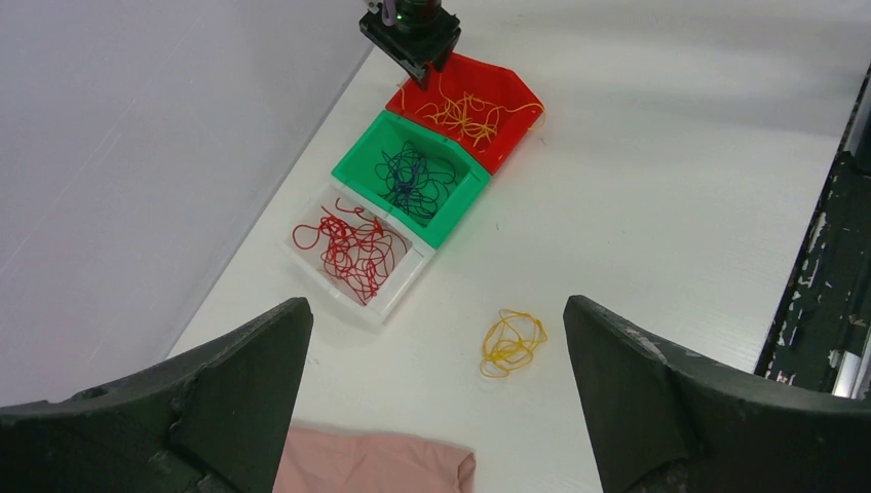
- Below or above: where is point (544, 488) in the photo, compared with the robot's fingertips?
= below
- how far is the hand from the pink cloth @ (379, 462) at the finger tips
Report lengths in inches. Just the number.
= 16.2
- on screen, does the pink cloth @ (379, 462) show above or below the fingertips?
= below
